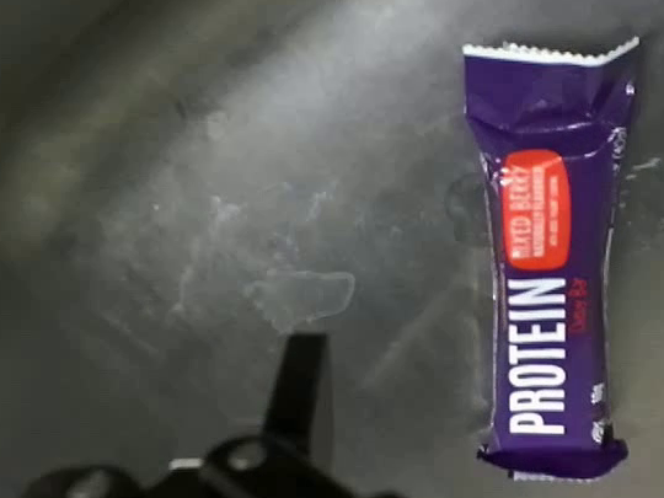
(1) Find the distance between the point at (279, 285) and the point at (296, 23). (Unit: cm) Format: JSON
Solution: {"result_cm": 8.3}
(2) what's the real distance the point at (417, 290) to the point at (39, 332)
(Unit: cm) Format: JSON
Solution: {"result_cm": 11.6}
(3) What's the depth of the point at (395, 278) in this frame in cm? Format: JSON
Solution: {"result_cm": 28.7}
